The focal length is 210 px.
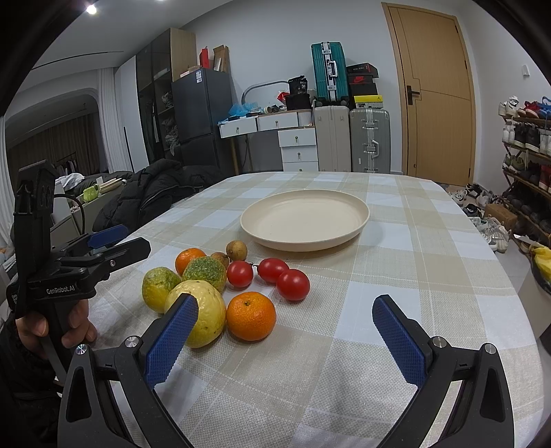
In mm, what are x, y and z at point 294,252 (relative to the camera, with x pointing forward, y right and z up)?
(280, 14, -18)

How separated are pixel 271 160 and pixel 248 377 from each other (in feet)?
7.681

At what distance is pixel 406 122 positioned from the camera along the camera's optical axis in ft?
4.965

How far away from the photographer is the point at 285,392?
124 mm

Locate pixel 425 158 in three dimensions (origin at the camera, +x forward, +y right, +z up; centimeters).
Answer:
(158.3, 133.6, 76.9)

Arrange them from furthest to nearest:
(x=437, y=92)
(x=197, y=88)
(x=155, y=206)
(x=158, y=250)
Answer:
(x=197, y=88) > (x=437, y=92) > (x=155, y=206) > (x=158, y=250)

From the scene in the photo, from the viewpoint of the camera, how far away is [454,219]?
302 millimetres

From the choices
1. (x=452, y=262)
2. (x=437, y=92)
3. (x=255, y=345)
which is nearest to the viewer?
(x=255, y=345)

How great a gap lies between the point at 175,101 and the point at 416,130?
2.667m

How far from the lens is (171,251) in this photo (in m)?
0.327

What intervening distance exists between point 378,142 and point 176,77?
2.420m

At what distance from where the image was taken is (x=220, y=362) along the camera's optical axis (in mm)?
150

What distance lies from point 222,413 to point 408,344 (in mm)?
133

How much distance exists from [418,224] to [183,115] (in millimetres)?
2611

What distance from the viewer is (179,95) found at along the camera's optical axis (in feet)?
6.049

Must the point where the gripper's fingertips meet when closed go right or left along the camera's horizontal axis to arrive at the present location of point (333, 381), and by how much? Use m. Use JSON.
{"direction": "right", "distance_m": 0.035}

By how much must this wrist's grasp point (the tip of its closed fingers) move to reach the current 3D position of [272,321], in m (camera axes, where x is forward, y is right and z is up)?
(0.036, -0.011, -0.032)

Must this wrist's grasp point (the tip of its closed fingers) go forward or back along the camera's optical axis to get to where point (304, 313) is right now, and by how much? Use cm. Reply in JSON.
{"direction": "forward", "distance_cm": 6.2}

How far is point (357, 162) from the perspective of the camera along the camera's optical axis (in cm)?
158.5

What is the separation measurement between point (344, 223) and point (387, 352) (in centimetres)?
22.1

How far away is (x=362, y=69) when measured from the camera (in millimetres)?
1297

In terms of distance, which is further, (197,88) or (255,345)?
(197,88)

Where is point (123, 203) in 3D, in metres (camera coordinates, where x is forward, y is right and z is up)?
(0.680, -0.668, 0.145)

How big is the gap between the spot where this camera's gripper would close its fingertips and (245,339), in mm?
66

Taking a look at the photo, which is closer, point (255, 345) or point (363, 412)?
point (363, 412)

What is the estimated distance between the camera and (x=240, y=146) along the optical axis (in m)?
2.278

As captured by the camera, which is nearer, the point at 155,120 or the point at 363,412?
the point at 363,412
